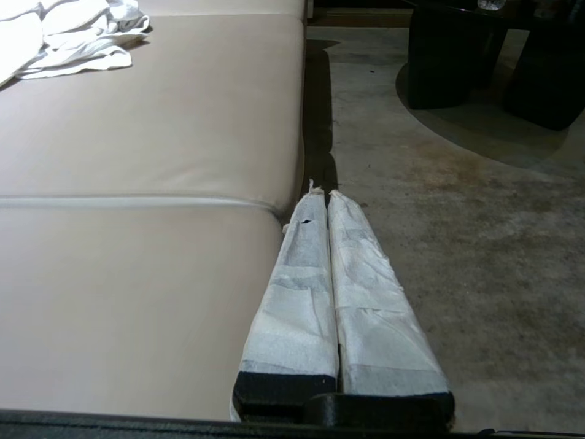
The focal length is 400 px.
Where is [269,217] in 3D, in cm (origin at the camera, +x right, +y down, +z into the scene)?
(-2.8, -0.2, 47.4)

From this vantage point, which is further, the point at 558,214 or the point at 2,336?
the point at 558,214

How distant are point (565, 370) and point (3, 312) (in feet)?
3.06

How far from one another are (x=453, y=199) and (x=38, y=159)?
1.01m

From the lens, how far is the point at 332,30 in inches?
83.24

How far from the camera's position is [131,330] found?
1.145 feet

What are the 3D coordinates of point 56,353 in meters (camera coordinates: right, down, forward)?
(-0.201, 0.114, 0.332)

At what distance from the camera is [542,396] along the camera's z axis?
746 mm

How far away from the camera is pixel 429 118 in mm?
1468

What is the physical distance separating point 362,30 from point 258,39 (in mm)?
1444

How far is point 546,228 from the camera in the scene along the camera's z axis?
1058mm

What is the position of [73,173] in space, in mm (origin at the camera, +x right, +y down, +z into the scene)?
(-293, -61, 527)

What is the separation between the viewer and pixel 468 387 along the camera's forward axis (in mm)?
757

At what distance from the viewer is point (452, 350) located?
81.4cm

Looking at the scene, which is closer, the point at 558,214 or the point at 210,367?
the point at 210,367

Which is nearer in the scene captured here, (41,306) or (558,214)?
(41,306)

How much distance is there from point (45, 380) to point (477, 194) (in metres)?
1.13

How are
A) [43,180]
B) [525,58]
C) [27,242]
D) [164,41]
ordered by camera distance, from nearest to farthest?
[27,242]
[43,180]
[164,41]
[525,58]

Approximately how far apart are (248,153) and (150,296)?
25.7 centimetres

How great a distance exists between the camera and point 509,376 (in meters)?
0.77

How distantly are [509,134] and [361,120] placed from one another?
19.95 inches

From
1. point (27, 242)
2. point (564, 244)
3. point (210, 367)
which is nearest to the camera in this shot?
point (210, 367)

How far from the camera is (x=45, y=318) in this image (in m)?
0.36
